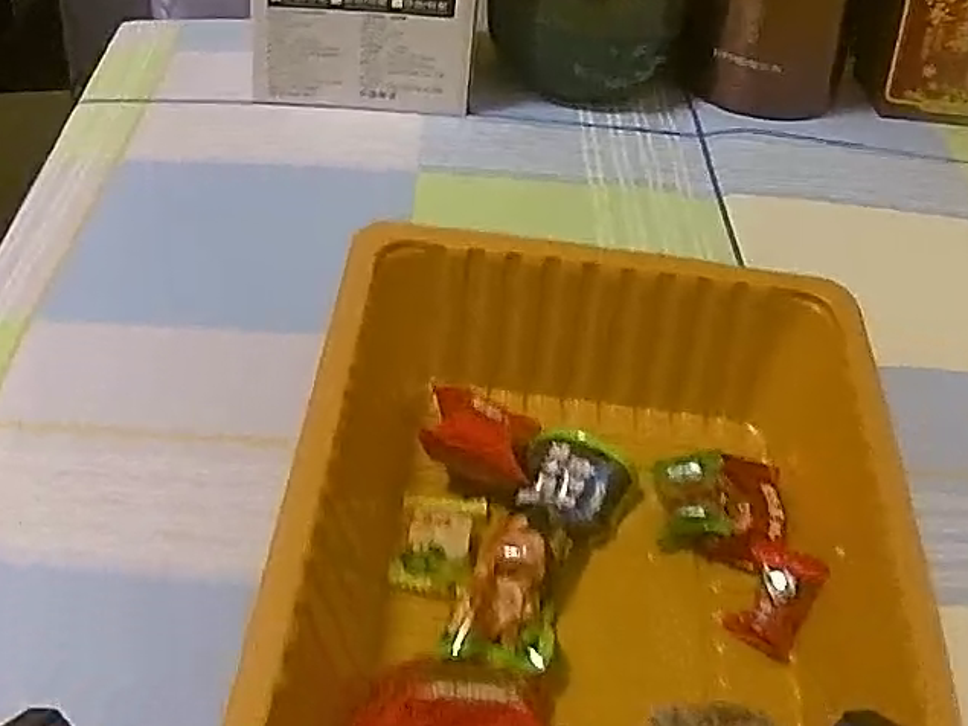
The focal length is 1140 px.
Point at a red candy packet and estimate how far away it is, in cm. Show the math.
Location: (785, 575)
Opposite edges: (750, 644), (795, 551)
Span in the image = √((795 - 750)² + (644 - 551)²) = 103 px
Physical span ≈ 3.7 cm
Depth = focal length × physical span / span in the image = 1140 × 3.7 / 103 = 41.0 cm
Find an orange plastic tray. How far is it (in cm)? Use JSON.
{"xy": [666, 356], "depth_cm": 47.9}
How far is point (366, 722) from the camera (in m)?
0.343
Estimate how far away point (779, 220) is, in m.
0.609
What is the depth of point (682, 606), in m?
0.414
